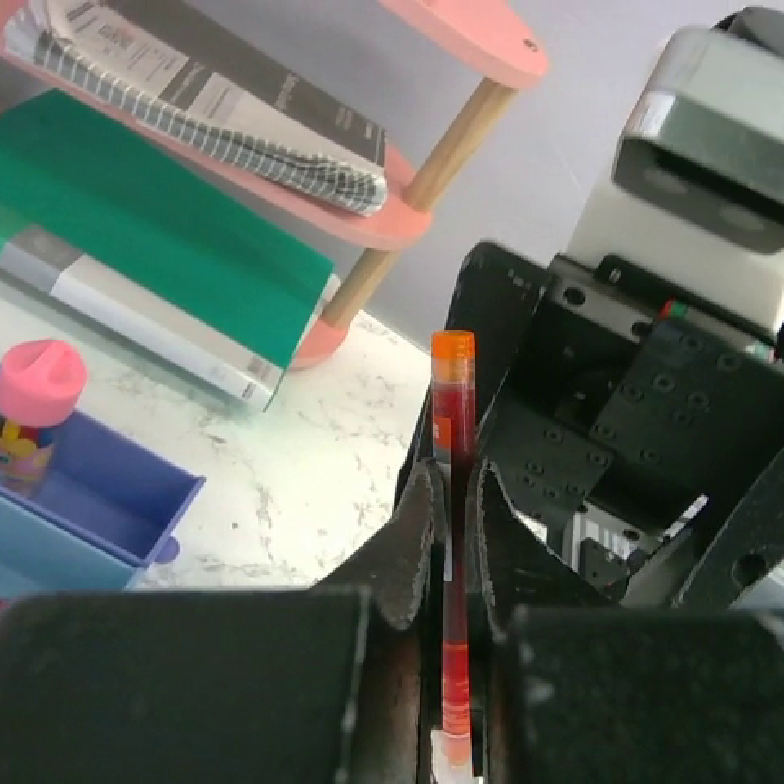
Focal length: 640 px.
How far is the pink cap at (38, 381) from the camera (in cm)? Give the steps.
True size ~ 5.0 cm
Opposite edges: (21, 423), (57, 340)
Size in pixels = sqrt((57 - 21)**2 + (423 - 340)**2) = 90 px
Distance from the camera = focal length * true size / size in pixels = 640 * 5.0 / 90 = 35.6 cm
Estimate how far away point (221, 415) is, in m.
0.57
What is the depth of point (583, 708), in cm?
3.0
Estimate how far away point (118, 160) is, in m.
0.61
